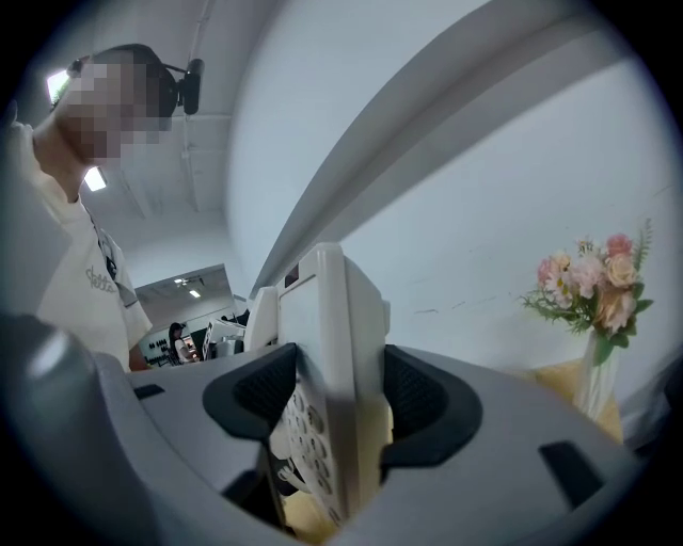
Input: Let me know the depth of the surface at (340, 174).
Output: 18.7 in
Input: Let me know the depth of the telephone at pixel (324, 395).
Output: 2.7 in
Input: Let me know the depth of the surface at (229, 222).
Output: 83.7 in
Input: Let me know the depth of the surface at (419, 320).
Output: 19.1 in
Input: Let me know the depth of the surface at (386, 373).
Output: 3.2 in
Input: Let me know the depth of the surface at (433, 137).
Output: 12.0 in
